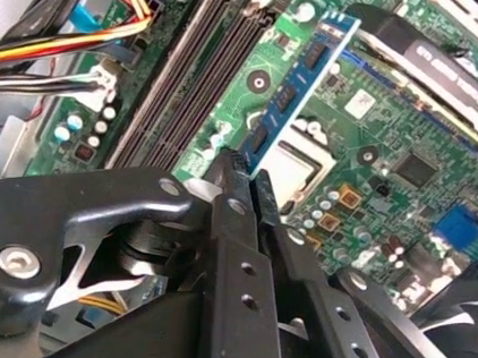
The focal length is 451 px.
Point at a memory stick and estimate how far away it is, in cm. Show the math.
Pixel: (301, 83)
Opposite edges: (246, 163), (344, 15)
Apparent size = sqrt((344 - 246)^2 + (163 - 15)^2) = 178 px
True size: about 5.9 cm
Depth = focal length * true size / apparent size = 451 * 5.9 / 178 = 14.9 cm
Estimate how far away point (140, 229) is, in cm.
11.1
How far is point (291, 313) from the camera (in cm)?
10.2
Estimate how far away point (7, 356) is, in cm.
6.9
